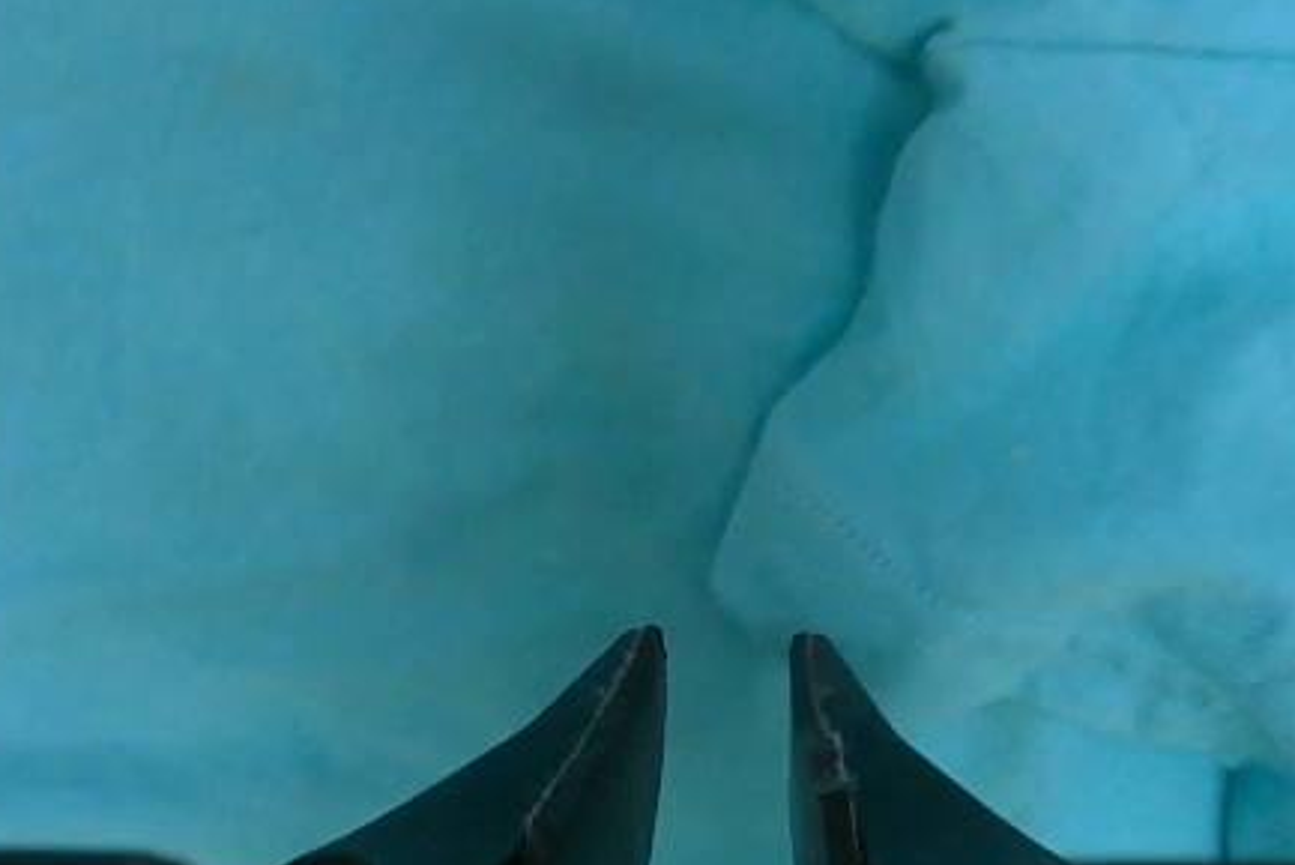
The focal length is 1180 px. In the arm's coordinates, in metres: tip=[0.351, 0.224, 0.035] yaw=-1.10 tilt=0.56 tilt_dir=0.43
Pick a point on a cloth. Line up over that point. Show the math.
Cloth: pixel (1114, 261)
Going straight down, the gripper lands at: (724, 624)
Gap right in the image ~ 0.046 m
Gap up in the image ~ 0.051 m
Image right, in the arm's axes = (cos(yaw), sin(yaw)) = (cos(-1.10), sin(-1.10)) = (0.454, -0.891)
Image up, in the arm's axes = (-sin(yaw), cos(yaw)) = (0.891, 0.454)
Move = gap right * image right + gap up * image up = 0.046 * (0.454, -0.891) + 0.051 * (0.891, 0.454) = (0.066, -0.018) m
Target = tip + move = (0.351, 0.224) + (0.066, -0.018) = (0.417, 0.206) m
Length of the move = sqrt(0.066**2 + (-0.018)**2) = 0.068 m
Lined up before moving (within 0.02 m)? 0.068 >= 0.02, so no
